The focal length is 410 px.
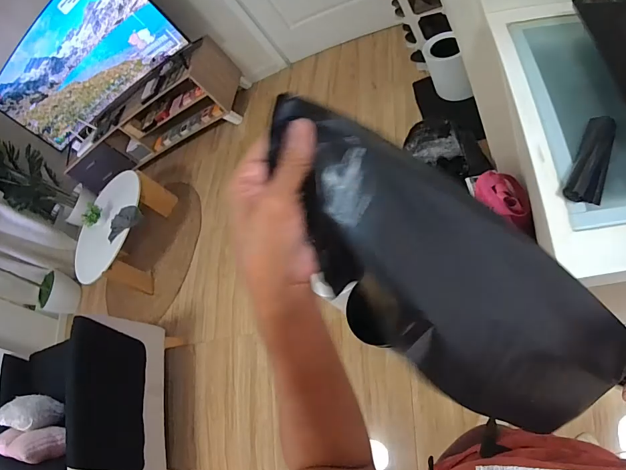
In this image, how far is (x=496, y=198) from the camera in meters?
0.989

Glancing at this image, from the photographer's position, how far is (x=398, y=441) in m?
1.283

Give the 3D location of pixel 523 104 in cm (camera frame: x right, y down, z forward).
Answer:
(31.0, -21.8, 56.4)

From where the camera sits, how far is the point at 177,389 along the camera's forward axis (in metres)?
1.872

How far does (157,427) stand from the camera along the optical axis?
5.197 ft

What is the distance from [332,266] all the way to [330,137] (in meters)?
0.087

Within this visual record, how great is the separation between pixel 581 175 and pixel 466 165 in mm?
907

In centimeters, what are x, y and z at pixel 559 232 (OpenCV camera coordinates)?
(30.2, -1.2, 44.8)

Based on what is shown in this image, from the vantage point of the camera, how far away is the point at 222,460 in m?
1.577

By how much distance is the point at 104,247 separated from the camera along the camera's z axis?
2.020 metres

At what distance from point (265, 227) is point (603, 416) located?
4.042ft

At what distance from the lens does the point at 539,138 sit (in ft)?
1.710

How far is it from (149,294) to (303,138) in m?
2.210

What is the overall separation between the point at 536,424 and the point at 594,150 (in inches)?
14.56

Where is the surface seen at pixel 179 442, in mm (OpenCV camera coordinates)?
(-722, 956, 1783)

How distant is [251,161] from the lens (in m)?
0.264

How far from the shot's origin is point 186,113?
2439 millimetres
